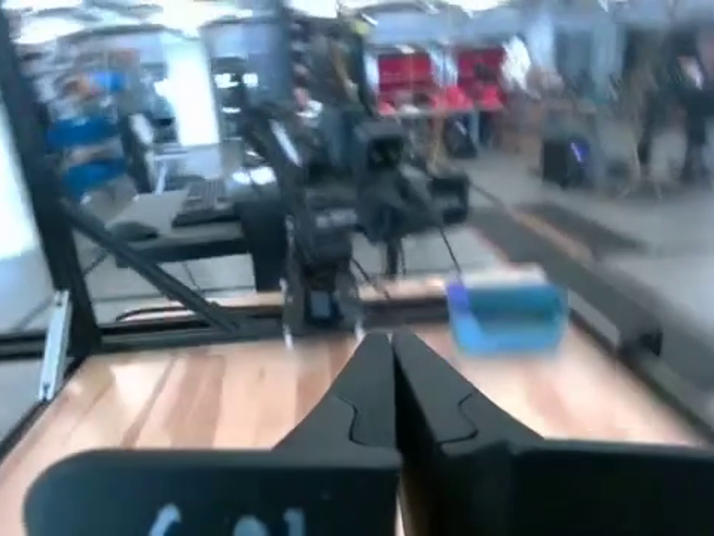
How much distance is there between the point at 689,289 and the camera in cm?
292.5

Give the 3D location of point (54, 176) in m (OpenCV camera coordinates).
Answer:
(-0.410, -0.124, 0.636)

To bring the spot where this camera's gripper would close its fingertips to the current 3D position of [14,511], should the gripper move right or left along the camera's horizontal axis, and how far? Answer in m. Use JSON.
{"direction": "left", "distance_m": 0.033}

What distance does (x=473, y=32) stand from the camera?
4559mm

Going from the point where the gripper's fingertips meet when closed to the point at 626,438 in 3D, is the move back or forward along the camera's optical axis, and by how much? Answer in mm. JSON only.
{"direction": "forward", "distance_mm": 418}

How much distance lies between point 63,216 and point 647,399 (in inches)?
31.43

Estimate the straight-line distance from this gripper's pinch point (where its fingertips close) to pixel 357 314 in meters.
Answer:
0.642

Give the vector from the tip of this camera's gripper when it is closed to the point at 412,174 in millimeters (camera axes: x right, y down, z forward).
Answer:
(52, -117, 405)

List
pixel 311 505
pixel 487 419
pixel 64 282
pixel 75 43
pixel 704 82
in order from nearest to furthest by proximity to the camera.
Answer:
pixel 311 505, pixel 487 419, pixel 64 282, pixel 75 43, pixel 704 82

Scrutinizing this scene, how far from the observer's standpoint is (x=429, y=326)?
2.518 feet

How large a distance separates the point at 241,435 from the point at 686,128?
5369mm

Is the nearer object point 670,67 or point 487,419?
point 487,419

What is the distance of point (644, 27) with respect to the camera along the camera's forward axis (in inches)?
174.52

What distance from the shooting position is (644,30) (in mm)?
4442

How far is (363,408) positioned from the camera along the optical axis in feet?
0.229

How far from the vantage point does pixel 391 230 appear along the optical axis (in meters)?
0.493

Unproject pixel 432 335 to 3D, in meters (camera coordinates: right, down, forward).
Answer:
(0.116, 0.106, 0.762)

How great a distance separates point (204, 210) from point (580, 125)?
450.9cm

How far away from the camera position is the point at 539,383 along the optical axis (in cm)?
63.5

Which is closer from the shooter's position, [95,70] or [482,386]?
[482,386]

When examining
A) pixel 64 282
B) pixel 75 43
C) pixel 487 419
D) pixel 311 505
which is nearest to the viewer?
pixel 311 505

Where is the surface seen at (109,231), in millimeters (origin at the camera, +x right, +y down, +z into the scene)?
(-364, -53, 693)

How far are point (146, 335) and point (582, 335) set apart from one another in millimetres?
672

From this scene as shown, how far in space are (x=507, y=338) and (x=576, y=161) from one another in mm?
4660

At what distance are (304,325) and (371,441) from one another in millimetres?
669

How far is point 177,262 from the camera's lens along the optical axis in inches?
43.27

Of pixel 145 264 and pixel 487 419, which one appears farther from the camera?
pixel 145 264
